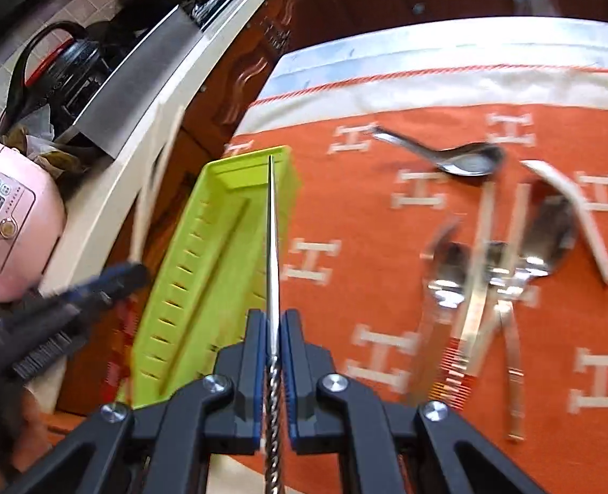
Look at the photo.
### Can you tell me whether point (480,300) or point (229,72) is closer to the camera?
point (480,300)

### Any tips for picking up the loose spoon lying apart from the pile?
Close the gripper gently across its handle and lift straight up so it doesn't twist or slip.

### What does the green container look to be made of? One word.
Plastic

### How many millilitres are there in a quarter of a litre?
There are 250 millilitres in a quarter of a litre.

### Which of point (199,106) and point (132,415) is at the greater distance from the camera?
point (199,106)

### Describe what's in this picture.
A dark gripper holds a shiny metal utensil over a table with an orange patterned cloth, a green container and a pile of spoons and chopsticks, while a second gripper holds chopsticks at the left.

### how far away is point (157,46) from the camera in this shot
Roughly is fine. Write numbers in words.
four hundred sixty-three millimetres

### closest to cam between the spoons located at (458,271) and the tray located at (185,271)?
the spoons

